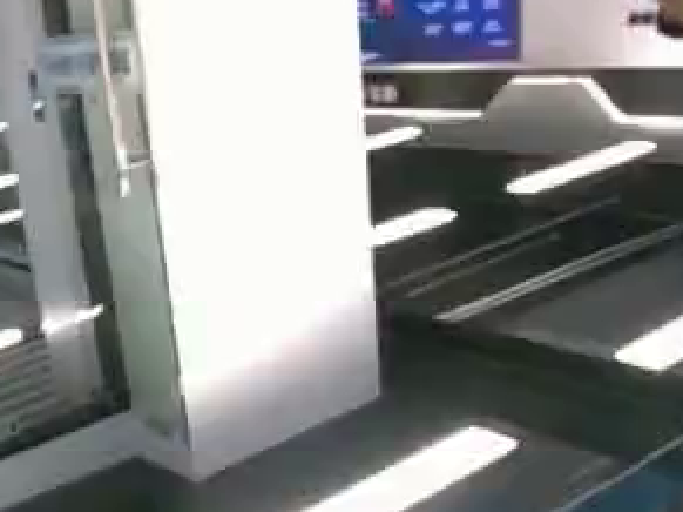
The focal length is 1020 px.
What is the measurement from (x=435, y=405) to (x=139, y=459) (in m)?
1.14

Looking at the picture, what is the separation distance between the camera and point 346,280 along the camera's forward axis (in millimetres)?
3819

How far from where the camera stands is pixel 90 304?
11.978 ft

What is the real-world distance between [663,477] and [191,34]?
1928 mm

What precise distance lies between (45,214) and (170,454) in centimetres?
98.3

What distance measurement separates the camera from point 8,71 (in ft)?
11.65

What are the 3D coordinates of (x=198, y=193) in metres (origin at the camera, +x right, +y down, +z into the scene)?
(-0.466, -0.198, 3.283)

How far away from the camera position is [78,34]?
3.31 m

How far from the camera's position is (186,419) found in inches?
133.44

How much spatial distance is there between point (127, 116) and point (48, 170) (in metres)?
0.60

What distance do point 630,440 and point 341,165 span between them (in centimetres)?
136.4

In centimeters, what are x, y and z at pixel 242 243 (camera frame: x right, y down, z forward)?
(-33.9, -4.1, 344.1)

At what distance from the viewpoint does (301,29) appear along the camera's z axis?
3.49m

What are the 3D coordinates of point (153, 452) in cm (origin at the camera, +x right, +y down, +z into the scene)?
(-67.9, 70.8, 359.1)

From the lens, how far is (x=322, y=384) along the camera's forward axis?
382.2 centimetres

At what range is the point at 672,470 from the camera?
3161 mm

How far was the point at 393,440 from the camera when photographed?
3725 mm
